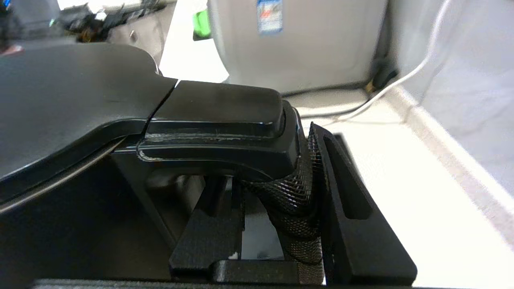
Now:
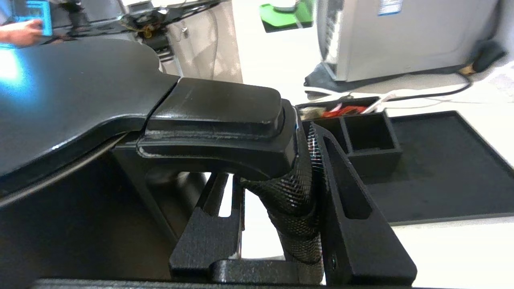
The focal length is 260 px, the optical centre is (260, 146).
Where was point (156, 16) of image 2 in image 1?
[90, 22]
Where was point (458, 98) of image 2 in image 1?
[356, 118]
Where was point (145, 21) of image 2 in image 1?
[78, 27]
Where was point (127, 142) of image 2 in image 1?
moved
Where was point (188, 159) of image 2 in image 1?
on the gripper
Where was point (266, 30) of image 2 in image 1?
[194, 38]
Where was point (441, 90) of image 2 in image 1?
[338, 109]
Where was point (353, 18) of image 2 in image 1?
[230, 37]
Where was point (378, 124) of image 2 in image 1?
hidden
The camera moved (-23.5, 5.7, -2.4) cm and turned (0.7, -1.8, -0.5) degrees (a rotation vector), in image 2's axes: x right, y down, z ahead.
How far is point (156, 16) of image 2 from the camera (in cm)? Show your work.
In image 1: (90, 22)
Lens distortion: small
Without the rotation = (90, 22) rotated by (-0.7, 1.8, 0.5) degrees = (103, 27)
Shift in x = 103 - 156 = -53 px
Pixels from centre = 103 - 260 = -157 px
Depth = (focal length * move right - pixels from centre * move ahead) / shift = (260 * (-23.5) - (-157) * (-2.4)) / (-53) = (-6110 - 376.8) / (-53) = -6486.8 / (-53) = 122.4 cm
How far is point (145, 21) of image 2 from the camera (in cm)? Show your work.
In image 1: (78, 27)
Lens distortion: small
Without the rotation = (78, 27) rotated by (-0.7, 1.8, 0.5) degrees = (92, 32)
Shift in x = 92 - 145 = -53 px
Pixels from centre = 92 - 260 = -168 px
Depth = (focal length * move right - pixels from centre * move ahead) / shift = (260 * (-23.5) - (-168) * (-2.4)) / (-53) = (-6110 - 403.2) / (-53) = -6513.2 / (-53) = 122.9 cm
